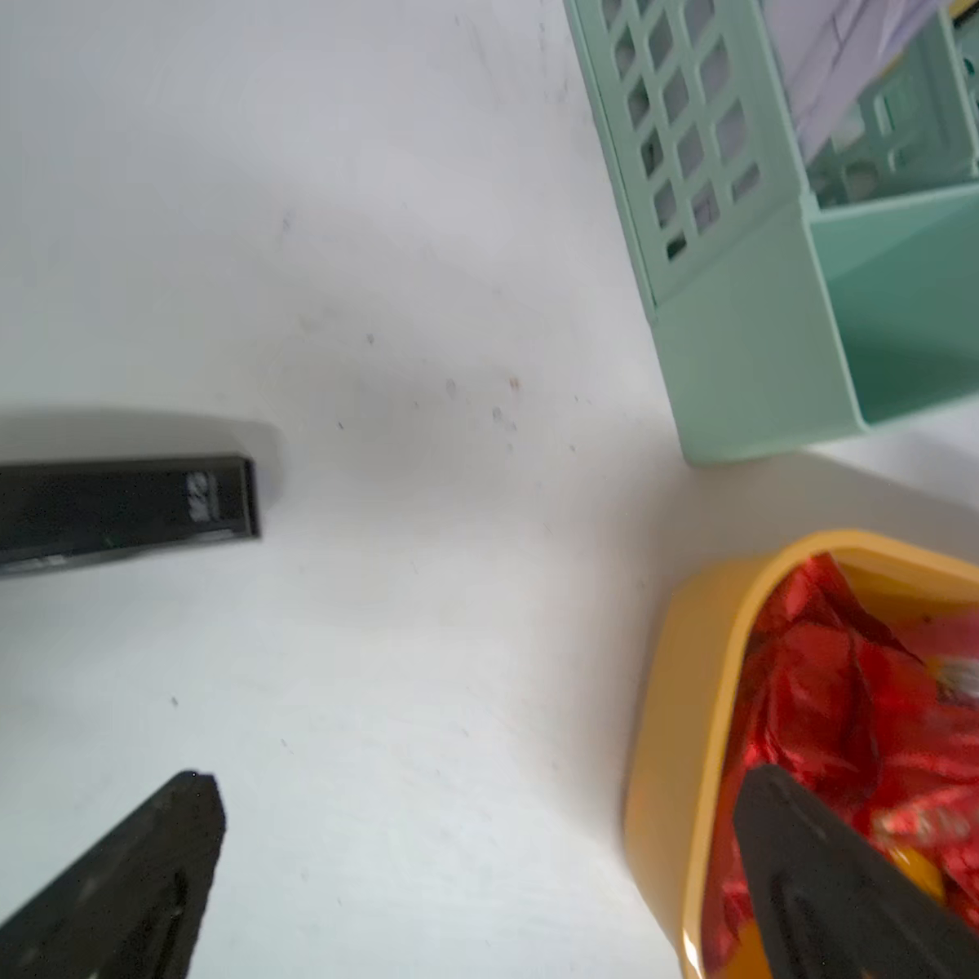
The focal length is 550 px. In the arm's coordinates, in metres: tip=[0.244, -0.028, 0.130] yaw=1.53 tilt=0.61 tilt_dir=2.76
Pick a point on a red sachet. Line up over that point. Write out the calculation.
Red sachet: pixel (941, 777)
Spot straight below the gripper: (413, 656)
Error right in the image ≈ 0.135 m
Error up in the image ≈ -0.021 m
Image right, in the arm's axes = (cos(yaw), sin(yaw)) = (cos(1.53), sin(1.53)) = (0.041, 0.999)
Image up, in the arm's axes = (-sin(yaw), cos(yaw)) = (-0.999, 0.041)
Move = error right * image right + error up * image up = 0.135 * (0.041, 0.999) + (-0.021) * (-0.999, 0.041) = (0.027, 0.134) m
New position = tip + move = (0.244, -0.028) + (0.027, 0.134) = (0.271, 0.106) m
Length of the move = sqrt(0.027^2 + 0.134^2) = 0.137 m
Lined up before moving (within 0.02 m)? 0.137 >= 0.02, so no
